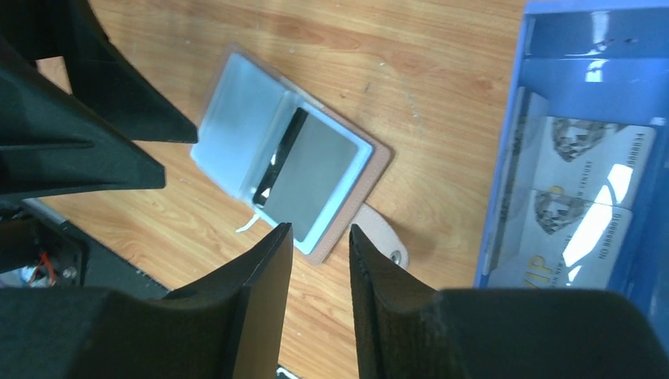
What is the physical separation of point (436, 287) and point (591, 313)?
20.5cm

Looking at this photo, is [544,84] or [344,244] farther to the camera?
[344,244]

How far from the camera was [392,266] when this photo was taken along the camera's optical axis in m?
0.10

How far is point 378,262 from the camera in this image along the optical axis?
98mm

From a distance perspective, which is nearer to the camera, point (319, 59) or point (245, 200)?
point (319, 59)

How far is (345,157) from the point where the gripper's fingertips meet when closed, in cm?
9.0

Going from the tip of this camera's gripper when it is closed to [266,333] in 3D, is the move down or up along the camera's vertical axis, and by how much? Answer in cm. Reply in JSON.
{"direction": "down", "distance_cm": 2.1}

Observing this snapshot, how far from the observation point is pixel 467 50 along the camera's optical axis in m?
0.20

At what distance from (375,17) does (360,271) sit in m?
0.18

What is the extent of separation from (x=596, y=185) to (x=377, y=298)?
0.17m

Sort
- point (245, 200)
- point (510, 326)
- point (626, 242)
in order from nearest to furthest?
1. point (510, 326)
2. point (626, 242)
3. point (245, 200)

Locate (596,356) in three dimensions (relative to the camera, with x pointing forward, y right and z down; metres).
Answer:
(0.029, 0.023, 0.015)

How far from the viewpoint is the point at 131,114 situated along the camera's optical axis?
221 millimetres

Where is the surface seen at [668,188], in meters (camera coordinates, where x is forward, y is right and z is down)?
(0.159, 0.159, 0.000)

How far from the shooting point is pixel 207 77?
281 millimetres

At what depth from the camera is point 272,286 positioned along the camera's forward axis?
101 millimetres

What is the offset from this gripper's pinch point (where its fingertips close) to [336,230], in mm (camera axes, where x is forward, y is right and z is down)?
(94, 10, 11)

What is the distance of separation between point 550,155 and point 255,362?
180mm

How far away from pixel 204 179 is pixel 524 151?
24.7 centimetres

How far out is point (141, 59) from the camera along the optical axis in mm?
312

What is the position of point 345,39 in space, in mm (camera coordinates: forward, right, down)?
(226, 9, -99)

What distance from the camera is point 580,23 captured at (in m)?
0.12

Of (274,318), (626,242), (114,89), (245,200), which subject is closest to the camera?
(274,318)

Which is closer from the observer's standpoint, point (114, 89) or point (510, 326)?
point (510, 326)

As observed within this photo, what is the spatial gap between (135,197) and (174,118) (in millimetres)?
162

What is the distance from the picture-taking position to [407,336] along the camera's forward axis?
4.7 cm

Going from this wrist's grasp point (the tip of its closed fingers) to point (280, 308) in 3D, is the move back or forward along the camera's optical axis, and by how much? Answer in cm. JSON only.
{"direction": "back", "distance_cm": 3.2}
